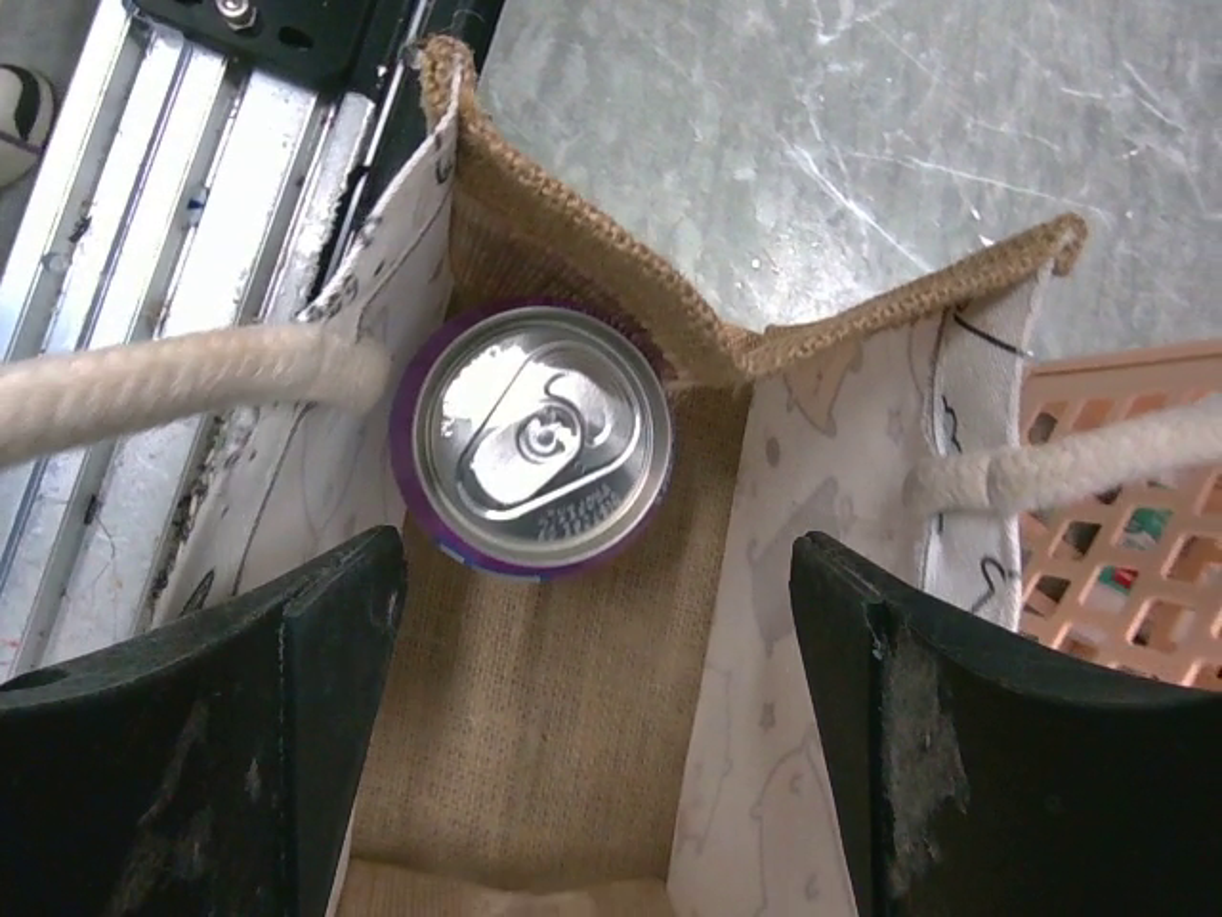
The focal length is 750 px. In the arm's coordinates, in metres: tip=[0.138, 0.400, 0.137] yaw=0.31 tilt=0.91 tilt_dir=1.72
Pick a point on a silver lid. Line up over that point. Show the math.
Silver lid: pixel (541, 419)
Spot straight below the gripper: (600, 532)
Error right in the image ≈ -0.013 m
Error up in the image ≈ 0.024 m
Image right, in the arm's axes = (cos(yaw), sin(yaw)) = (cos(0.31), sin(0.31)) = (0.952, 0.305)
Image up, in the arm's axes = (-sin(yaw), cos(yaw)) = (-0.305, 0.952)
Move = error right × image right + error up × image up = -0.013 × (0.952, 0.305) + 0.024 × (-0.305, 0.952) = (-0.020, 0.019) m
New position = tip + move = (0.138, 0.400) + (-0.020, 0.019) = (0.118, 0.419) m
Distance to move = √((-0.020)² + 0.019²) = 0.028 m
Lined up before the move (within 0.02 m)? 0.028 ≥ 0.02, so no
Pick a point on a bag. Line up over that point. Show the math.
Bag: pixel (527, 753)
Spot straight below the gripper: (600, 532)
Error right in the image ≈ -0.006 m
Error up in the image ≈ -0.088 m
Image right, in the arm's axes = (cos(yaw), sin(yaw)) = (cos(0.31), sin(0.31)) = (0.952, 0.305)
Image up, in the arm's axes = (-sin(yaw), cos(yaw)) = (-0.305, 0.952)
Move = error right × image right + error up × image up = -0.006 × (0.952, 0.305) + (-0.088) × (-0.305, 0.952) = (0.021, -0.086) m
New position = tip + move = (0.138, 0.400) + (0.021, -0.086) = (0.159, 0.314) m
Distance to move = √(0.021² + (-0.086)²) = 0.089 m
Lined up before the move (within 0.02 m)? 0.089 ≥ 0.02, so no
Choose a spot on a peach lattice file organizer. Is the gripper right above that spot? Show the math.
Peach lattice file organizer: pixel (1121, 568)
Spot straight below the gripper: (600, 532)
Error right in the image ≈ 0.158 m
Error up in the image ≈ -0.014 m
Image right, in the arm's axes = (cos(yaw), sin(yaw)) = (cos(0.31), sin(0.31)) = (0.952, 0.305)
Image up, in the arm's axes = (-sin(yaw), cos(yaw)) = (-0.305, 0.952)
Move = error right × image right + error up × image up = 0.158 × (0.952, 0.305) + (-0.014) × (-0.305, 0.952) = (0.155, 0.035) m
New position = tip + move = (0.138, 0.400) + (0.155, 0.035) = (0.293, 0.435) m
Distance to move = √(0.155² + 0.035²) = 0.159 m
Lined up (within 0.02 m)? 0.159 ≥ 0.02, so no
